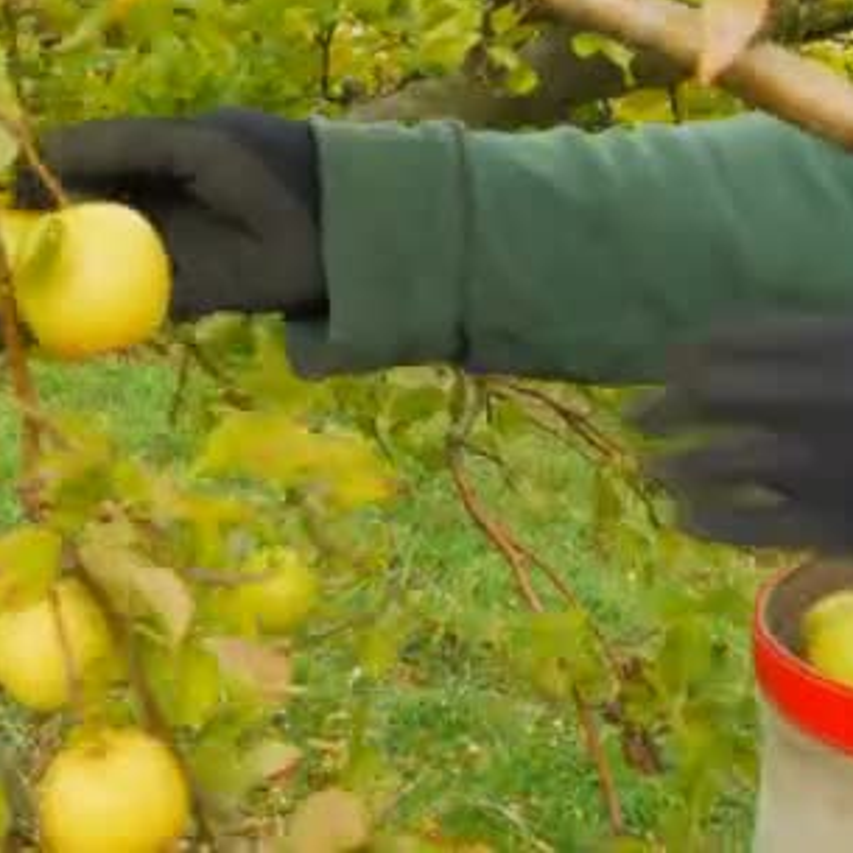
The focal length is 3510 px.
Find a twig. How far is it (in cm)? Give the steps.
Position in the image: (521, 583)
Edge pixels: (460, 376), (622, 829)
Size in the image = √((622 - 460)² + (829 - 376)²) = 481 px
Real size ≈ 30.1 cm
Distance from the camera = focal length × real size / size in the image = 3510 × 30.1 / 481 = 219.6 cm
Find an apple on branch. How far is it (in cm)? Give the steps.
Position in the image: (93, 281)
Edge pixels: (40, 345), (144, 216)
Size in the image = √((144 - 40)² + (345 - 216)²) = 166 px
Real size ≈ 7.2 cm
Distance from the camera = focal length × real size / size in the image = 3510 × 7.2 / 166 = 152.2 cm
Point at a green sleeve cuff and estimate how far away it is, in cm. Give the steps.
Position in the image: (387, 247)
Edge pixels: (370, 367), (404, 127)
Size in the image = √((404 - 370)² + (367 - 127)²) = 242 px
Real size ≈ 13.4 cm
Distance from the camera = focal length × real size / size in the image = 3510 × 13.4 / 242 = 194.4 cm
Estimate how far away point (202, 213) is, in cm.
190.9
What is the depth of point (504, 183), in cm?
198.0
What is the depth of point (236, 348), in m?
2.06
